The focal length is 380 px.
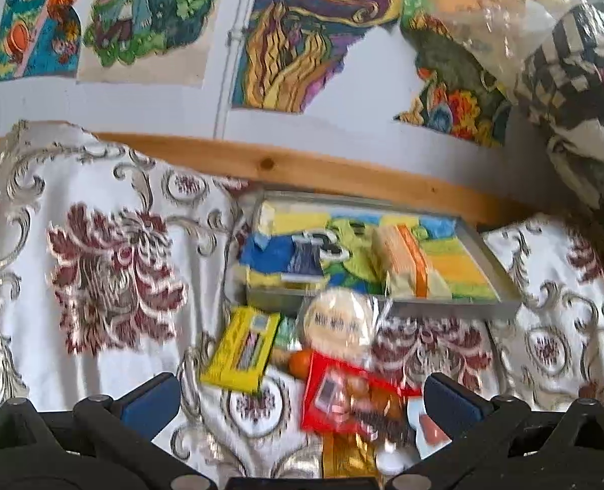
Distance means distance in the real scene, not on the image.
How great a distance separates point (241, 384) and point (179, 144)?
40.7cm

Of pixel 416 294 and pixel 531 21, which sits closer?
pixel 416 294

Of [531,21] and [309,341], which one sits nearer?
[309,341]

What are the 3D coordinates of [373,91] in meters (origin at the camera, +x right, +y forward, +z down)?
(0.125, 0.627, -0.276)

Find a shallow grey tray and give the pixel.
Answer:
(497, 308)

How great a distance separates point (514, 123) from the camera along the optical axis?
2.128ft

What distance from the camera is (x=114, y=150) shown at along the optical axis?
428 mm

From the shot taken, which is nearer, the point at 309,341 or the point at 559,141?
the point at 309,341

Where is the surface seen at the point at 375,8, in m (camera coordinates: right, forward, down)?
(0.129, 0.574, -0.431)

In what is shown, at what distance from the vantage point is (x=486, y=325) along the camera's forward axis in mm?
432

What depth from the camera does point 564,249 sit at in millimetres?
474

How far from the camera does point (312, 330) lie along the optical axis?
362 millimetres

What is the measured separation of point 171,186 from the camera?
1.486 feet

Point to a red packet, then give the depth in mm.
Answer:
[348, 400], 304 mm

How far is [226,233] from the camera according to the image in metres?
0.463

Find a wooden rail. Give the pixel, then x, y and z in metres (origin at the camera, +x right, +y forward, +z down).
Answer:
(297, 165), at (-0.006, 0.596, -0.128)

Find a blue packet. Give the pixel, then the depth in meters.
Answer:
(282,255), 0.507 meters

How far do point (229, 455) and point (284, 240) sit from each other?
1.073ft

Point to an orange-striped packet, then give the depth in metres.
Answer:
(404, 260), 0.430 metres

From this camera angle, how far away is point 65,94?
0.580m

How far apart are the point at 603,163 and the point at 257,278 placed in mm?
512

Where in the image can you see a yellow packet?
[242,349]

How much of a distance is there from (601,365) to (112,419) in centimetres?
45.6
